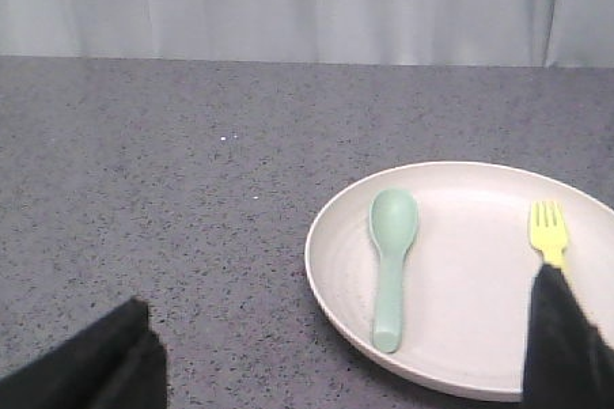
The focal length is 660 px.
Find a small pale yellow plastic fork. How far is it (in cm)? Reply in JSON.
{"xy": [546, 226], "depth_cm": 47.5}
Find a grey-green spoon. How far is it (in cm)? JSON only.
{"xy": [393, 219], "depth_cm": 46.8}
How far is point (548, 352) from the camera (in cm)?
10.3
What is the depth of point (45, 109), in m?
0.639
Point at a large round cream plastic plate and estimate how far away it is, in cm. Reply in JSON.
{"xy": [472, 267], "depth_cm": 45.3}
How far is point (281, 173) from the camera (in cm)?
55.3
